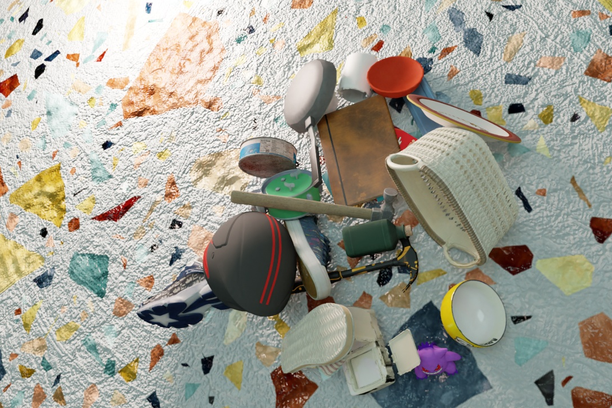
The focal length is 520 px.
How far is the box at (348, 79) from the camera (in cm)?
119.2
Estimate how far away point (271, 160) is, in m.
1.15
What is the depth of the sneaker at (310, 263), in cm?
105.6
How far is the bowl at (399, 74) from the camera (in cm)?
112.8
